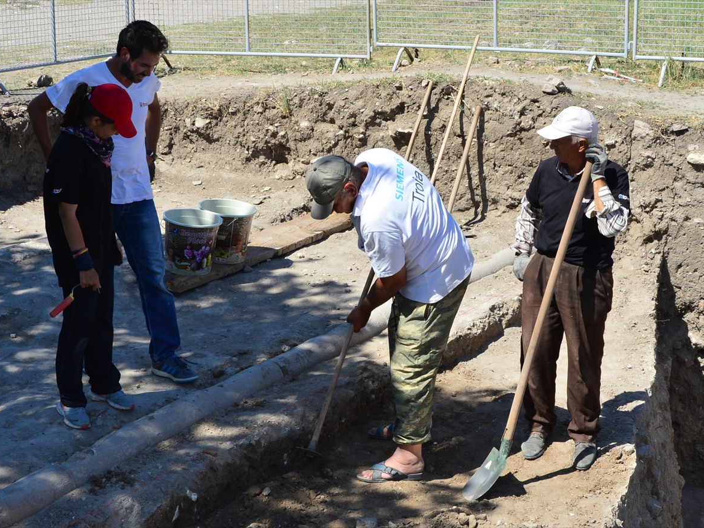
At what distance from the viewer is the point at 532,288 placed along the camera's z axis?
12.5 feet

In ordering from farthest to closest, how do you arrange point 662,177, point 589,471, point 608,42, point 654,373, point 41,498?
point 608,42
point 662,177
point 654,373
point 589,471
point 41,498

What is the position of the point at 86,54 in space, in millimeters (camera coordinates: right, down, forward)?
(-3810, -3004, 9708)

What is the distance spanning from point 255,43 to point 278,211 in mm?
3457

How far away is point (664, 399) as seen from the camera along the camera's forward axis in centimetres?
549

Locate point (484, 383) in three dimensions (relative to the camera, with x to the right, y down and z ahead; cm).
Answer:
(98, 88, 498)

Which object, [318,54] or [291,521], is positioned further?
[318,54]

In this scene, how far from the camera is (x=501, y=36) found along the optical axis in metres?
8.94

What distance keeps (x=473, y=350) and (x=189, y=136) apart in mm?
4898

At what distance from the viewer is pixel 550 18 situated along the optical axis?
30.0ft

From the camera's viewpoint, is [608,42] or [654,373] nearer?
[654,373]

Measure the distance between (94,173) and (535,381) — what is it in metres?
2.63

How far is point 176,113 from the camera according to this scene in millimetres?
8433

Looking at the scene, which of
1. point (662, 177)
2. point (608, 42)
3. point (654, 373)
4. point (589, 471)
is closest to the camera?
point (589, 471)

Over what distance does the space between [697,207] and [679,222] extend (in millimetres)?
210

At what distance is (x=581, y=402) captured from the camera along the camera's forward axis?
3789mm

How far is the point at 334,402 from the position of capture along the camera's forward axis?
415cm

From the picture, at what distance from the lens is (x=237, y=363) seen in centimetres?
468

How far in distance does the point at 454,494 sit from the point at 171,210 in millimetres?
3546

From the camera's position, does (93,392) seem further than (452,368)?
No

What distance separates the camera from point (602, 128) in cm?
674

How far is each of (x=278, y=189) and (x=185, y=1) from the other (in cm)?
425

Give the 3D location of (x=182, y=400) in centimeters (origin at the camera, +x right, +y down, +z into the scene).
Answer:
(-96, 77, 382)
